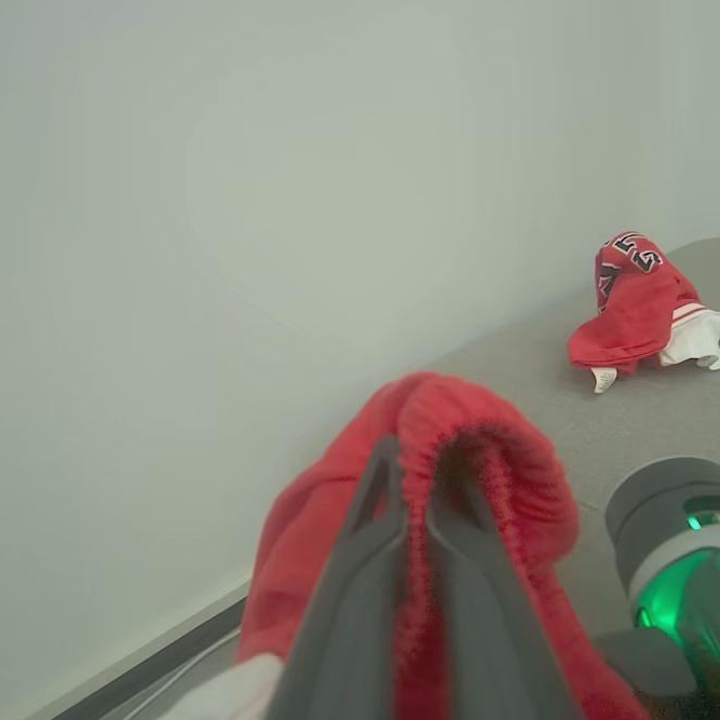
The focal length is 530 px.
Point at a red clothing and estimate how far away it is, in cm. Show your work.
Pixel: (643, 287)
Opposite edges: (582, 366), (664, 256)
Apparent size = √((664 − 582)² + (366 − 256)²) = 137 px
Real size ≈ 13.7 cm
Depth = focal length × real size / apparent size = 530 × 13.7 / 137 = 53.0 cm
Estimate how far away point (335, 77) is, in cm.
59.3
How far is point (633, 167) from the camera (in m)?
1.141
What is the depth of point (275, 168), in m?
0.589
